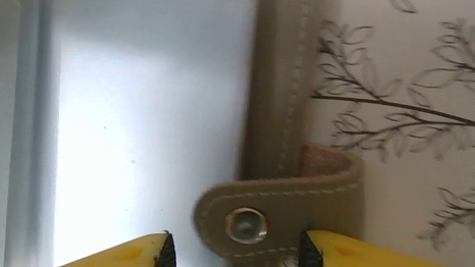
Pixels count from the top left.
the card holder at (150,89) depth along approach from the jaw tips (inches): 1.0
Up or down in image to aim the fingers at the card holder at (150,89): up
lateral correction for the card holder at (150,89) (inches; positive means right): -0.9
